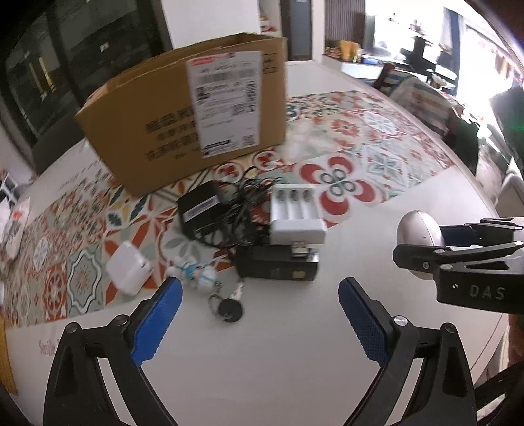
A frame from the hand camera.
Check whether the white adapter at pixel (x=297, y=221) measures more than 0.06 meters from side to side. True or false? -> false
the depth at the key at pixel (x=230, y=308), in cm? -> 16.3
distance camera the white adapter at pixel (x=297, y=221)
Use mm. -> 167
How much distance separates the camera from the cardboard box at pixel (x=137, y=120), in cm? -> 15.9
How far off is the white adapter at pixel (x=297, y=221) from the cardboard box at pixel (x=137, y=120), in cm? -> 18.9
